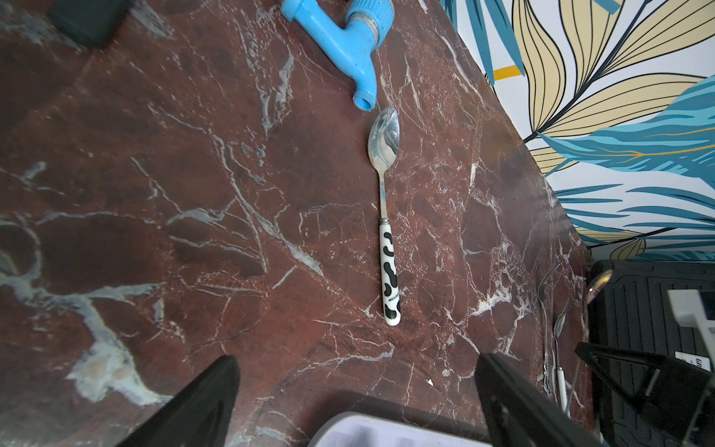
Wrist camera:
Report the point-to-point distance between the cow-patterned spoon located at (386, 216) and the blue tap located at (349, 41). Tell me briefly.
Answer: 139mm or so.
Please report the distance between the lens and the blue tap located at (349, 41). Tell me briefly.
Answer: 202mm.
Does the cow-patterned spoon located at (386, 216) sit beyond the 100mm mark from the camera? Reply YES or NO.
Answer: YES.
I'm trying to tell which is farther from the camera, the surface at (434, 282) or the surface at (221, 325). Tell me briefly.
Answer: The surface at (434, 282), by depth.
